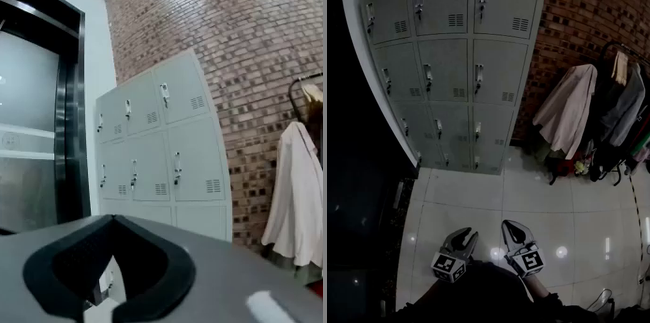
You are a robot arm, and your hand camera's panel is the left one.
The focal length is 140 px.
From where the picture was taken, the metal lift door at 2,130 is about 54.9 centimetres away.
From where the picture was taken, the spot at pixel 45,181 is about 83.5 centimetres away.
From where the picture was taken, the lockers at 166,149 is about 85.4 centimetres away.
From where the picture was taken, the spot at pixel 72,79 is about 101.4 centimetres away.
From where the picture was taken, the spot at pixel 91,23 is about 122.6 centimetres away.
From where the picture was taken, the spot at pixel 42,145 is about 83.5 centimetres away.
